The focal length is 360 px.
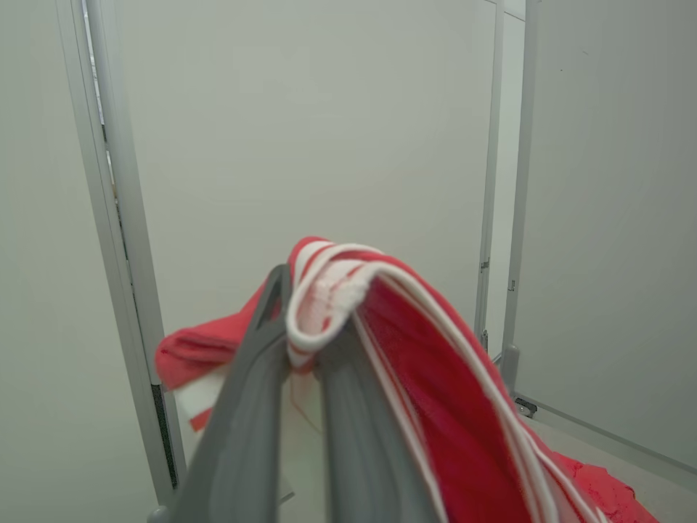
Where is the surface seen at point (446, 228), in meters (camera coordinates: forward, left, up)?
(0.982, -0.258, 0.089)

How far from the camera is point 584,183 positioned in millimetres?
936

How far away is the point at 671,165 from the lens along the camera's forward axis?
79.4 cm

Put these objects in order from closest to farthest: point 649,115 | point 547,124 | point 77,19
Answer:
point 77,19 → point 649,115 → point 547,124

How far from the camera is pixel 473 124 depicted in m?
0.976

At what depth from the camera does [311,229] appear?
2.318ft

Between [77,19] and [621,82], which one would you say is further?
[621,82]

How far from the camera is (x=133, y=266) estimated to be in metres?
0.518

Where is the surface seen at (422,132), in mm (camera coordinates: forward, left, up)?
(858, -175, 307)

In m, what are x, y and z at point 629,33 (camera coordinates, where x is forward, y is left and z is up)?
(0.792, -0.612, 0.497)

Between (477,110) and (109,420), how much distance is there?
1.077m

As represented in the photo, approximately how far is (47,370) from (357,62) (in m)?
0.758

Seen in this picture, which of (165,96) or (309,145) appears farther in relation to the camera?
(309,145)

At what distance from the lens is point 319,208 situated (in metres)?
0.717

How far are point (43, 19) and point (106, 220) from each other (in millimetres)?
267

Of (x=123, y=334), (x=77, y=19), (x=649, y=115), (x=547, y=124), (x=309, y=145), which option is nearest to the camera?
(x=77, y=19)

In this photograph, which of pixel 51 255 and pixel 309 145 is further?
pixel 309 145

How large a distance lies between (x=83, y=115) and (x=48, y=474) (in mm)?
545

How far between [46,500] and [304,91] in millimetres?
809

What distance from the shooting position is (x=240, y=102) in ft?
1.872

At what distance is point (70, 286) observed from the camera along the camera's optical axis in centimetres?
46.6

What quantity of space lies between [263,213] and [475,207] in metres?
0.663

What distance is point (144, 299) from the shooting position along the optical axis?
21.24 inches
